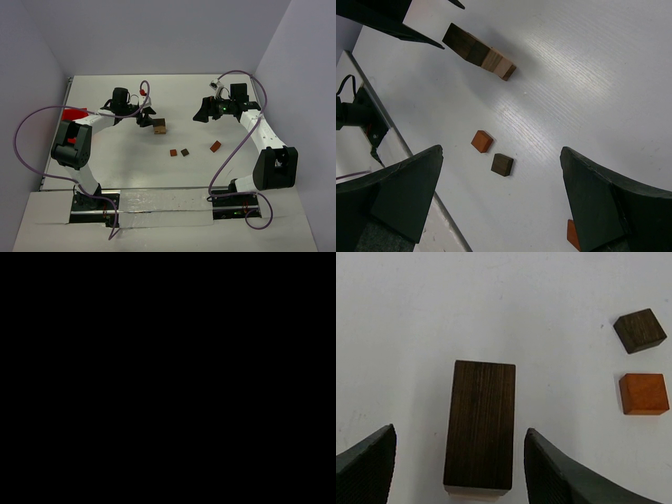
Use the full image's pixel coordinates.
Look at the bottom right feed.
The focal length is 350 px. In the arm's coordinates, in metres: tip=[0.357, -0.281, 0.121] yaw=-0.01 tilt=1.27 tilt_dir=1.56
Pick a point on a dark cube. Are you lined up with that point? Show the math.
Dark cube: pixel (640, 330)
Where the gripper would land if lowered straight down: (458, 439)
Error right in the image: about 0.141 m
Error up in the image: about 0.117 m
Image right, in the arm's axes = (cos(yaw), sin(yaw)) = (cos(-0.01), sin(-0.01)) = (1.000, -0.010)
Image up, in the arm's axes = (-sin(yaw), cos(yaw)) = (0.010, 1.000)
Move = error right * image right + error up * image up = 0.141 * (1.000, -0.010) + 0.117 * (0.010, 1.000) = (0.142, 0.116) m
Target = tip + move = (0.357, -0.281) + (0.142, 0.116) = (0.499, -0.165) m
Length of the move = sqrt(0.142^2 + 0.116^2) = 0.183 m
Lined up (within 0.02 m)? 0.183 >= 0.02, so no
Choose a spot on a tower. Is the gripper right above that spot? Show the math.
Tower: pixel (480, 432)
Where the gripper would land if lowered straight down: (458, 439)
Error right in the image: about 0.010 m
Error up in the image: about 0.003 m
Image right, in the arm's axes = (cos(yaw), sin(yaw)) = (cos(-0.01), sin(-0.01)) = (1.000, -0.010)
Image up, in the arm's axes = (-sin(yaw), cos(yaw)) = (0.010, 1.000)
Move = error right * image right + error up * image up = 0.010 * (1.000, -0.010) + 0.003 * (0.010, 1.000) = (0.010, 0.003) m
Target = tip + move = (0.357, -0.281) + (0.010, 0.003) = (0.367, -0.278) m
Length of the move = sqrt(0.010^2 + 0.003^2) = 0.010 m
Lined up (within 0.02 m)? 0.010 < 0.02, so yes
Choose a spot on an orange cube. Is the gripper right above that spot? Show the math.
Orange cube: pixel (644, 394)
Where the gripper would land if lowered straight down: (458, 439)
Error right in the image: about 0.135 m
Error up in the image: about 0.061 m
Image right, in the arm's axes = (cos(yaw), sin(yaw)) = (cos(-0.01), sin(-0.01)) = (1.000, -0.010)
Image up, in the arm's axes = (-sin(yaw), cos(yaw)) = (0.010, 1.000)
Move = error right * image right + error up * image up = 0.135 * (1.000, -0.010) + 0.061 * (0.010, 1.000) = (0.136, 0.060) m
Target = tip + move = (0.357, -0.281) + (0.136, 0.060) = (0.493, -0.221) m
Length of the move = sqrt(0.136^2 + 0.060^2) = 0.149 m
Lined up (within 0.02 m)? 0.149 >= 0.02, so no
